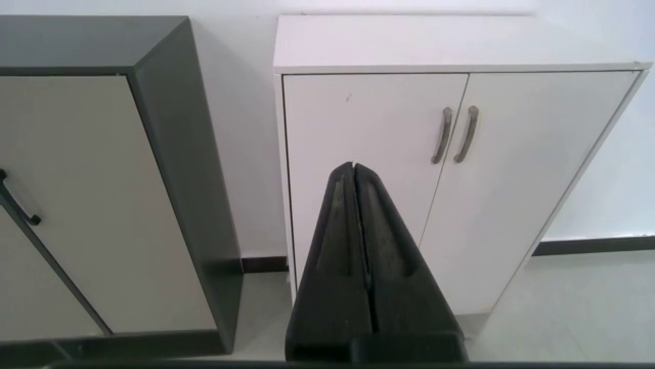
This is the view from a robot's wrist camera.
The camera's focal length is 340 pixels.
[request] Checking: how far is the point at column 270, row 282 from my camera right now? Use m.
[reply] The camera is 0.900 metres from the point at column 270, row 282.
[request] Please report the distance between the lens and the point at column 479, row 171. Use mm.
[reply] About 483 millimetres from the camera.
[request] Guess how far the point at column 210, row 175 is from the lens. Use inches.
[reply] I'd estimate 25.0 inches.
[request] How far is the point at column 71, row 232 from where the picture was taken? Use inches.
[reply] 19.3 inches from the camera.
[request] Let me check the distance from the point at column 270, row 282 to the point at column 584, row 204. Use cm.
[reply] It's about 85.2 centimetres.
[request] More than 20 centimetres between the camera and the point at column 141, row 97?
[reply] yep
